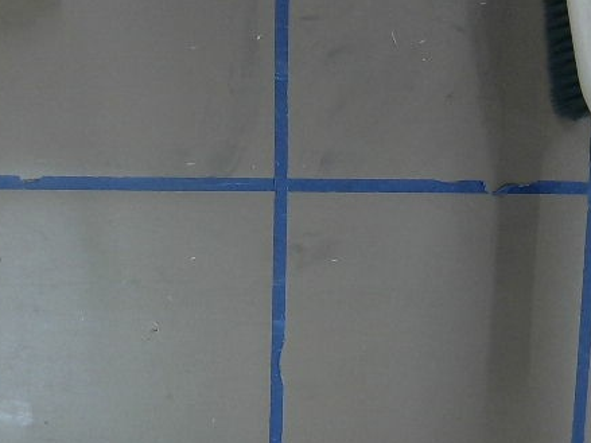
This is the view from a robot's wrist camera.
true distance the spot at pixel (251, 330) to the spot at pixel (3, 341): 0.184 m
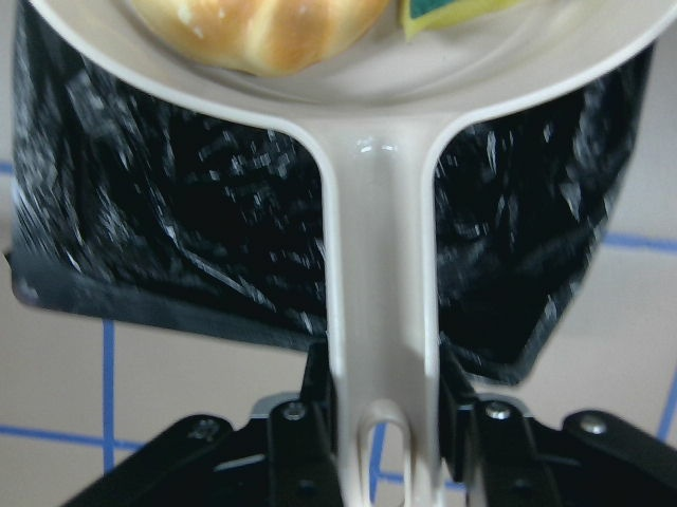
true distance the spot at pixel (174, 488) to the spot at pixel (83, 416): 0.428 m
